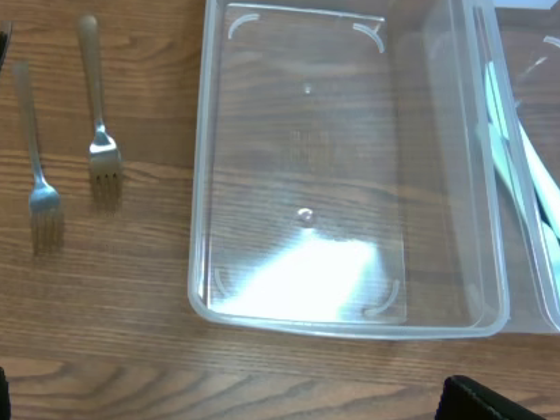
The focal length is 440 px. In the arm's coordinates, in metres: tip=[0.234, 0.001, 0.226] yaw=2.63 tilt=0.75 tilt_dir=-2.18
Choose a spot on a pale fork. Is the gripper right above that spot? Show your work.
Pale fork: pixel (105, 156)
Spot straight below the gripper: (195, 372)
Offset right in the picture ≈ -0.078 m
Offset up in the picture ≈ 0.165 m
Picture right, in the arm's axes = (cos(yaw), sin(yaw)) = (cos(2.63), sin(2.63)) = (-0.872, 0.490)
Picture up, in the arm's axes = (-sin(yaw), cos(yaw)) = (-0.490, -0.872)
Move = offset right * picture right + offset up * picture up = -0.078 * (-0.872, 0.490) + 0.165 * (-0.490, -0.872) = (-0.013, -0.182) m
Target = tip + move = (0.234, 0.001) + (-0.013, -0.182) = (0.221, -0.181) m
Distance to move = sqrt((-0.013)^2 + (-0.182)^2) = 0.182 m
Lined up (within 0.02 m)? 0.182 >= 0.02, so no
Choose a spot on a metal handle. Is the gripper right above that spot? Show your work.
Metal handle: pixel (86, 26)
Spot straight below the gripper: (195, 372)
Offset right in the picture ≈ -0.106 m
Offset up in the picture ≈ 0.295 m
Picture right, in the arm's axes = (cos(yaw), sin(yaw)) = (cos(2.63), sin(2.63)) = (-0.872, 0.490)
Picture up, in the arm's axes = (-sin(yaw), cos(yaw)) = (-0.490, -0.872)
Move = offset right * picture right + offset up * picture up = -0.106 * (-0.872, 0.490) + 0.295 * (-0.490, -0.872) = (-0.052, -0.309) m
Target = tip + move = (0.234, 0.001) + (-0.052, -0.309) = (0.182, -0.308) m
Distance to move = sqrt((-0.052)^2 + (-0.309)^2) = 0.313 m
Lined up (within 0.02 m)? 0.313 >= 0.02, so no
